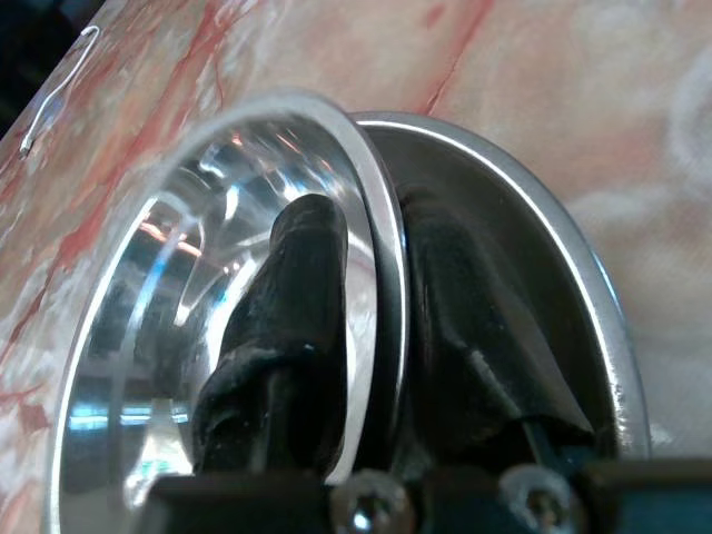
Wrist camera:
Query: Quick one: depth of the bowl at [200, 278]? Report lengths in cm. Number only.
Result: 16.5
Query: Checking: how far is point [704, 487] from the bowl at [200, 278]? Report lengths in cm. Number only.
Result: 15.0
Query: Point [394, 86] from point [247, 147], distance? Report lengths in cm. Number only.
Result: 9.6
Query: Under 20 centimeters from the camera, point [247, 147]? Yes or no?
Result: Yes.
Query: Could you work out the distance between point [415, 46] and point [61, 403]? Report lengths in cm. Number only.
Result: 20.6
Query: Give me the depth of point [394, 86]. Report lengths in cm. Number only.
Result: 20.4
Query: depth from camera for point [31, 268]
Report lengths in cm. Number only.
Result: 37.0
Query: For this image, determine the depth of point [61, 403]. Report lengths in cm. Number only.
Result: 15.6
